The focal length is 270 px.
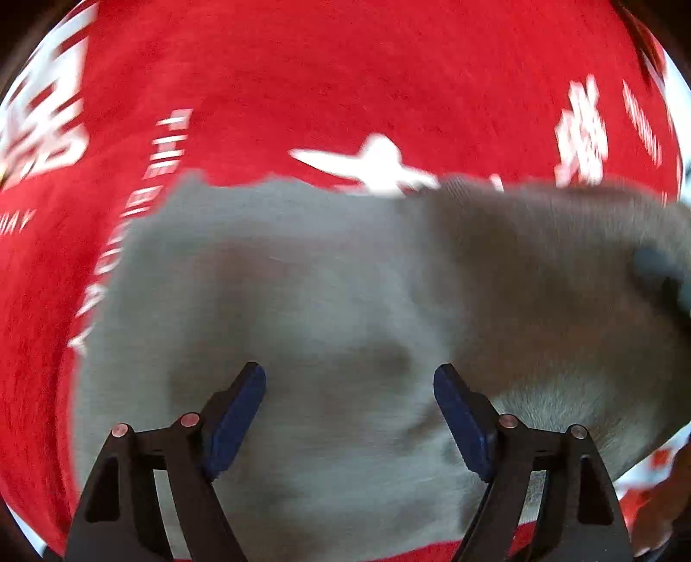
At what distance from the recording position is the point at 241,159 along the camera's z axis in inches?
10.00

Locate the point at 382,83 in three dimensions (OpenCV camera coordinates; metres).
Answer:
(0.036, -0.220, 0.211)

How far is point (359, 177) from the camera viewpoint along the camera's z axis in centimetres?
28.5

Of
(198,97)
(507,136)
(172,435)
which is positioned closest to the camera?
(172,435)

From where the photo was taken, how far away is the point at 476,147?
0.906 ft

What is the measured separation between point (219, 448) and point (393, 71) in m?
0.320

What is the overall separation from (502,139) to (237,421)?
392 millimetres

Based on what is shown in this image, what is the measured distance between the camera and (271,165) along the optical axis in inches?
10.30

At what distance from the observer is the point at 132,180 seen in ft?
0.734

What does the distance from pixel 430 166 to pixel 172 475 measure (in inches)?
14.21

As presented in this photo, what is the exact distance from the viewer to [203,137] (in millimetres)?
233

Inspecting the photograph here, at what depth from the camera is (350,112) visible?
23.6 cm

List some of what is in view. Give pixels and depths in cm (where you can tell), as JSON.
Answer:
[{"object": "red cloth", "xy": [302, 78], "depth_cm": 20.0}, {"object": "grey garment", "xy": [337, 277]}]

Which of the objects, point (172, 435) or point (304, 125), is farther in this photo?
point (304, 125)

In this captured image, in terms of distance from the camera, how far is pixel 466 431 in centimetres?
7.6

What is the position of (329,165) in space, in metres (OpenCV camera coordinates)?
(-0.022, -0.147, 0.278)

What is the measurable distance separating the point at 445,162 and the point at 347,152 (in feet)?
0.412
